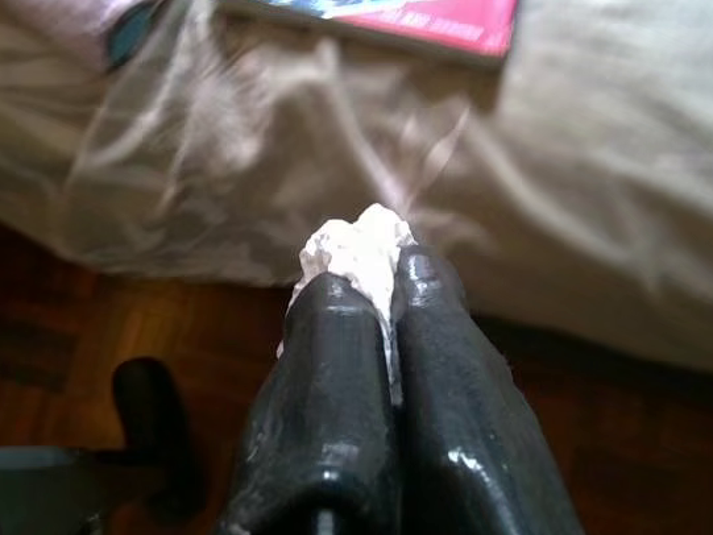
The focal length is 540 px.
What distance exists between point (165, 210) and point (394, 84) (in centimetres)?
15.5

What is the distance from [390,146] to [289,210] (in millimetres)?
70

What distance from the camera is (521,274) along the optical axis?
1.025 ft

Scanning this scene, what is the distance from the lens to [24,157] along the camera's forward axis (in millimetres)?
310

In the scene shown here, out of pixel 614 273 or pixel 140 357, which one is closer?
pixel 614 273

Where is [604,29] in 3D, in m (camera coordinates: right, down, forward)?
(0.144, -0.138, 0.301)

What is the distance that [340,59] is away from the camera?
0.290 m

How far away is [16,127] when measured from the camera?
0.994 feet

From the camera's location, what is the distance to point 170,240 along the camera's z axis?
34.9cm

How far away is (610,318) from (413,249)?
11.04 inches

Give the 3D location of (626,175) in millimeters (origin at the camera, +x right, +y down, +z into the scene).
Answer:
(151, -51, 292)

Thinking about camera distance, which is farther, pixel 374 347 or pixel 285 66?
pixel 285 66

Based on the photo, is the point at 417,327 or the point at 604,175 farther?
the point at 604,175

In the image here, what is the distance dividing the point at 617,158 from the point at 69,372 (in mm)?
754

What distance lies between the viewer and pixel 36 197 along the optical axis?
323 mm

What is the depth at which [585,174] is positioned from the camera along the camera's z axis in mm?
293

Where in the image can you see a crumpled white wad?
[356, 252]

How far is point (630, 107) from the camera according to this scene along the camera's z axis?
295 millimetres
